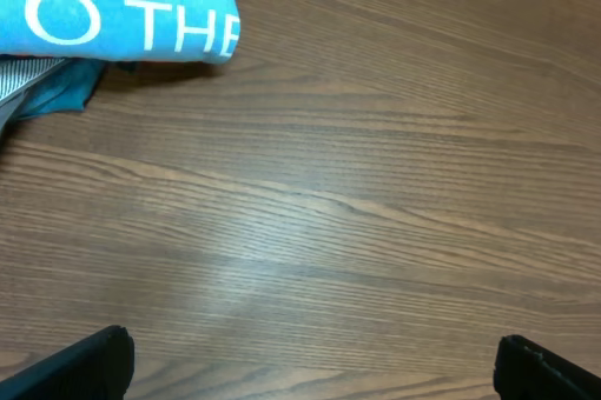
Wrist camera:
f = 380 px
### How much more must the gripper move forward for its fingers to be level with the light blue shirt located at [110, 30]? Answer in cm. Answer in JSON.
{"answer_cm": 20.7}

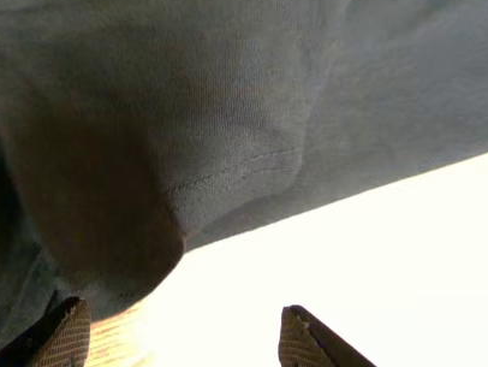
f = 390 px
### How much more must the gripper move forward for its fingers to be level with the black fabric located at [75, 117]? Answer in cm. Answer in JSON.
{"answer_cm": 7.5}

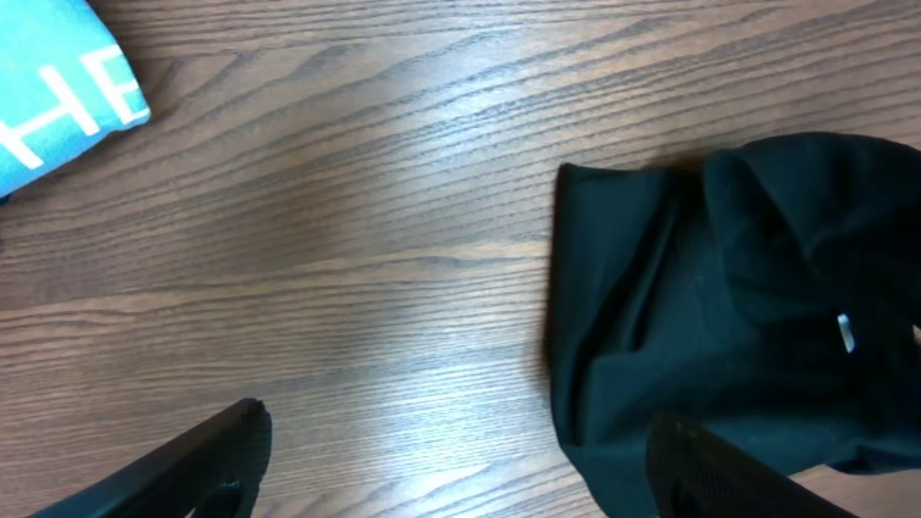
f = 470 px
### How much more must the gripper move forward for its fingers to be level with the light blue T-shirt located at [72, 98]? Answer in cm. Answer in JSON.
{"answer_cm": 12.6}

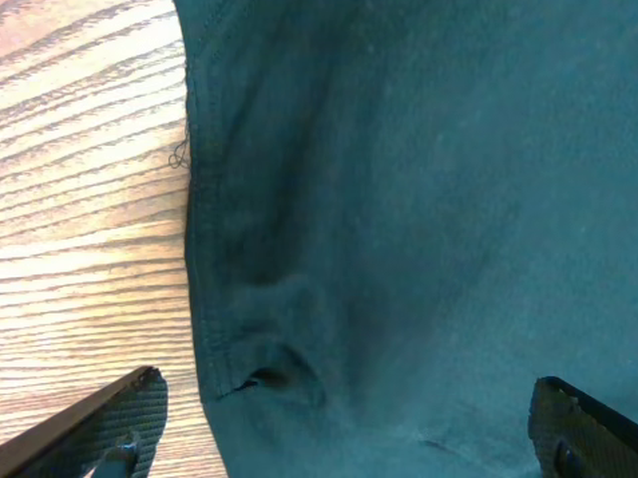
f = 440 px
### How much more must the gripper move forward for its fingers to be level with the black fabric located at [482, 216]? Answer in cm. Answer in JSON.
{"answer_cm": 9.7}

